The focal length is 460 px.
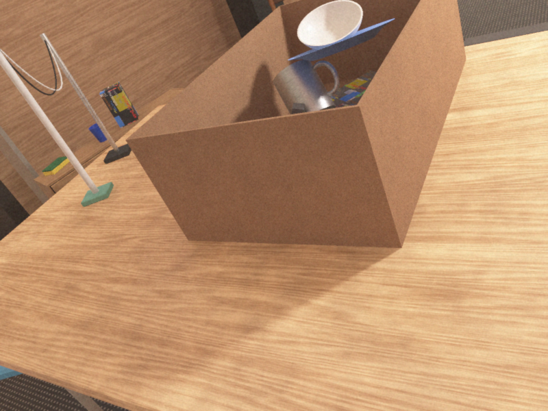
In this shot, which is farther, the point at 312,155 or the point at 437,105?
the point at 437,105

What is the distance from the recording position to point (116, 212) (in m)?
1.073

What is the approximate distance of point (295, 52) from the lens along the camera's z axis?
46.66 inches

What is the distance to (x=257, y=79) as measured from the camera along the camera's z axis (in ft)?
3.424

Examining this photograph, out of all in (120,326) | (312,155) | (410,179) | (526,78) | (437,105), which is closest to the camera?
(312,155)

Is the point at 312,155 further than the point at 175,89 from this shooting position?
No

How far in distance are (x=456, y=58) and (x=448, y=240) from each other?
49.6 cm

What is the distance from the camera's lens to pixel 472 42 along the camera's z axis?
2276 millimetres

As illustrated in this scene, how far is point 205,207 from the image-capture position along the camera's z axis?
30.25 inches

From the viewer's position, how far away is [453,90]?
91.8 cm

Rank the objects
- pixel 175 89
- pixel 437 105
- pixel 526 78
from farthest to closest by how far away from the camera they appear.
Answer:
1. pixel 175 89
2. pixel 526 78
3. pixel 437 105

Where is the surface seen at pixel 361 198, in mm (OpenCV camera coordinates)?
(115, -9, 609)

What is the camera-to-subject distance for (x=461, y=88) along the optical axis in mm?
931

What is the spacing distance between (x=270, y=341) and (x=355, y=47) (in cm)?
78.5

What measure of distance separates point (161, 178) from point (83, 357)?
0.301 meters

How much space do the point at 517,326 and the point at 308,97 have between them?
1.875 ft

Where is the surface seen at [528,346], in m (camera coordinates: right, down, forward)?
(0.253, 0.140, 0.461)

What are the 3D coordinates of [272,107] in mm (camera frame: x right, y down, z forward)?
(-2, -230, 1093)

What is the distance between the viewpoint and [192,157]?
0.699 m

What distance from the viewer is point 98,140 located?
211.4 cm

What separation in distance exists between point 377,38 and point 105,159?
82.2cm

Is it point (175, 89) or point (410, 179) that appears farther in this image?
point (175, 89)

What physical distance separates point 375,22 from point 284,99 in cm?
31.2
